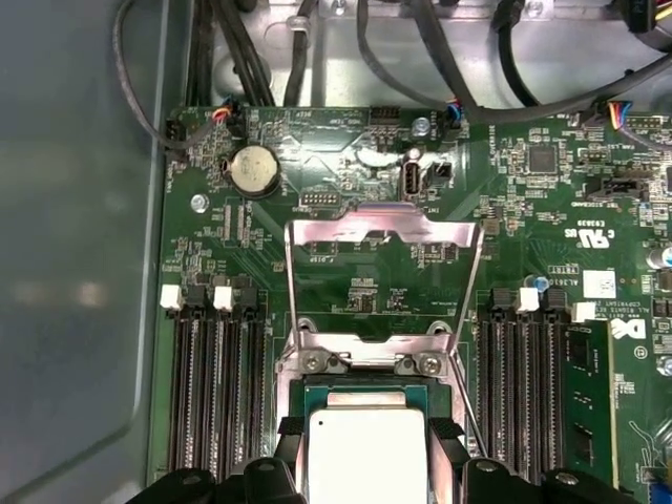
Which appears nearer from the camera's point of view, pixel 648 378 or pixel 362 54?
pixel 648 378

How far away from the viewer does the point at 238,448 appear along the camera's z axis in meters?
0.166

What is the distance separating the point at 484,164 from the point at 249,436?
0.490 ft

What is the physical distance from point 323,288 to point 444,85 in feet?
0.369

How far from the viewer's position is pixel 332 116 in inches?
7.12

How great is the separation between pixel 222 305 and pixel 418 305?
7.9 cm

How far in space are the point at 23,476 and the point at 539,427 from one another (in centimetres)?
17.1

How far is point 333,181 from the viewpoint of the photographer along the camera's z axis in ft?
0.584

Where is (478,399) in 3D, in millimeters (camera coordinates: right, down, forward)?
(58, 57, 166)

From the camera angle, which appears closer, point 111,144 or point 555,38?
point 111,144

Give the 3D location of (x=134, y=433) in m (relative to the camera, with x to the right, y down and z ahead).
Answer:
(-0.078, 0.068, 0.161)

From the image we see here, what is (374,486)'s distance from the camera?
0.473 feet

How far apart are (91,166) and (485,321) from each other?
155 millimetres

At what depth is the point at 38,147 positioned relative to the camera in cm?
11.1

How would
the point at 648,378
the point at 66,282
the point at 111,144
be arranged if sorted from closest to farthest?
the point at 66,282, the point at 111,144, the point at 648,378

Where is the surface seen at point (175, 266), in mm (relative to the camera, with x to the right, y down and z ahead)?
(-67, 3, 176)

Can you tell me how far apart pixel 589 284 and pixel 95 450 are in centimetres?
19.6

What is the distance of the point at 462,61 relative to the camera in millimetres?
197

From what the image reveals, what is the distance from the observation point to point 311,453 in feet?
0.474

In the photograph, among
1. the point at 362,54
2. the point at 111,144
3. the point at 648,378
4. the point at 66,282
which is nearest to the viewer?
the point at 66,282

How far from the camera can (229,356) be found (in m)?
0.169

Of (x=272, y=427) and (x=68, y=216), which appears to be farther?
(x=272, y=427)

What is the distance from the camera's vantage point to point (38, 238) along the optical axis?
11.1 cm
